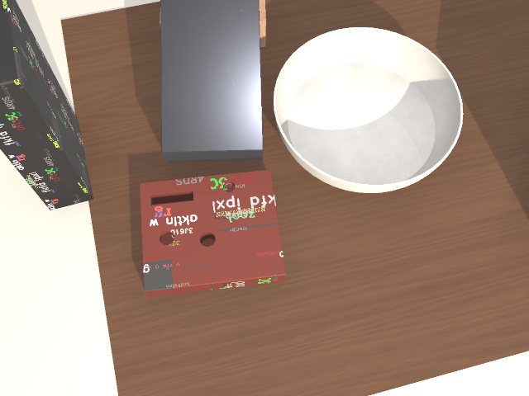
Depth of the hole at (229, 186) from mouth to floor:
0.4 cm
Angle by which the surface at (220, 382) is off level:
0°
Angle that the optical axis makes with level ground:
66°
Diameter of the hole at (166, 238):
1.0 cm
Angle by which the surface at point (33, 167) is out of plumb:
0°
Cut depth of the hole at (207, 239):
1.2 cm
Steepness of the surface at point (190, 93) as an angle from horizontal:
17°
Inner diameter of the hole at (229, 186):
0.8 cm
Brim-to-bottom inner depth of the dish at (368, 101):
2.8 cm
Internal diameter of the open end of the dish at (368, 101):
12.7 cm
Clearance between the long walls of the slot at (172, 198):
0.7 cm
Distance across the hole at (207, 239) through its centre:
1.0 cm
